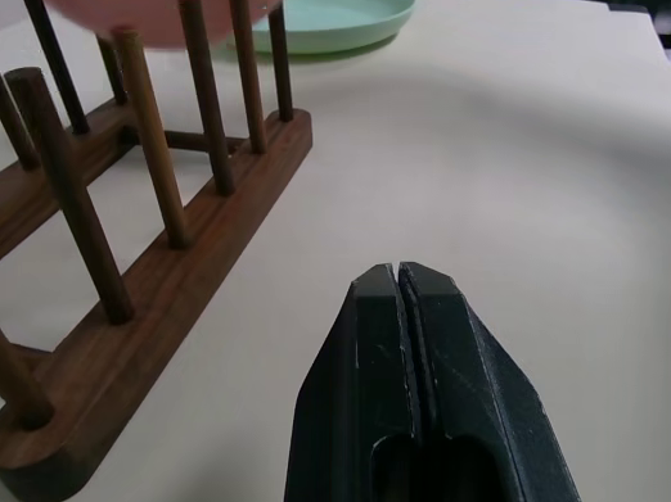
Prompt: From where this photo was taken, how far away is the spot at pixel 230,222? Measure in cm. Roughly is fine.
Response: approximately 20 cm

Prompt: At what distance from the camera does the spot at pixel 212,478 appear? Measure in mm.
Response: approximately 139 mm

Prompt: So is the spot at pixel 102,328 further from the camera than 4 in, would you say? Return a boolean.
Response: true

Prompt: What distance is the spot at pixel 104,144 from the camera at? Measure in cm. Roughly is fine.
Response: approximately 27 cm

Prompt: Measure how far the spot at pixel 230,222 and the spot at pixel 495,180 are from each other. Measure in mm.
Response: approximately 136 mm

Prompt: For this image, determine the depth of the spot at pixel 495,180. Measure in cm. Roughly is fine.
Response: approximately 26 cm

